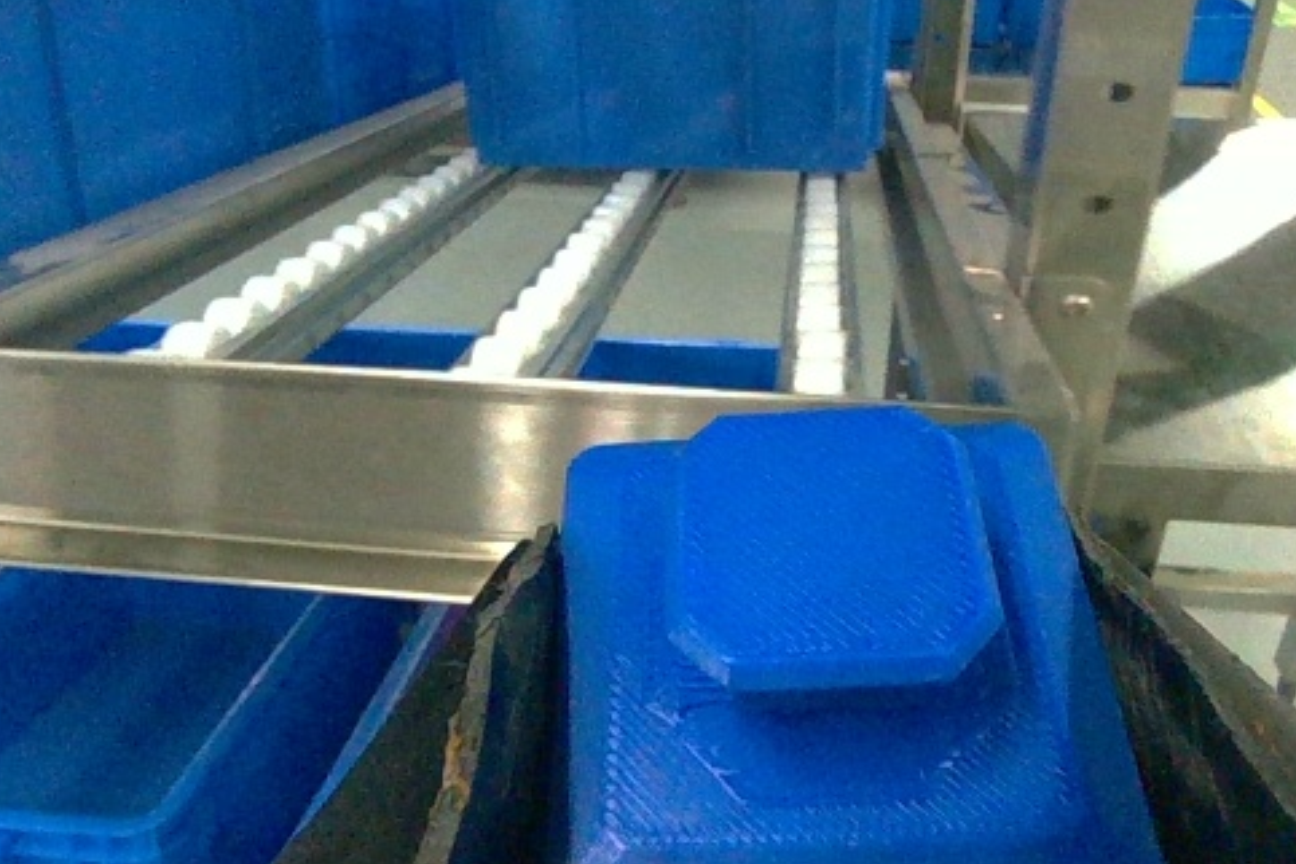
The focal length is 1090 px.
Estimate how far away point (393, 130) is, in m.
0.901
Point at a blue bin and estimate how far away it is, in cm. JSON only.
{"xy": [851, 747], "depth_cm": 7.0}
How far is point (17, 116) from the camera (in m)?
0.551
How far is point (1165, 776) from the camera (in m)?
0.071
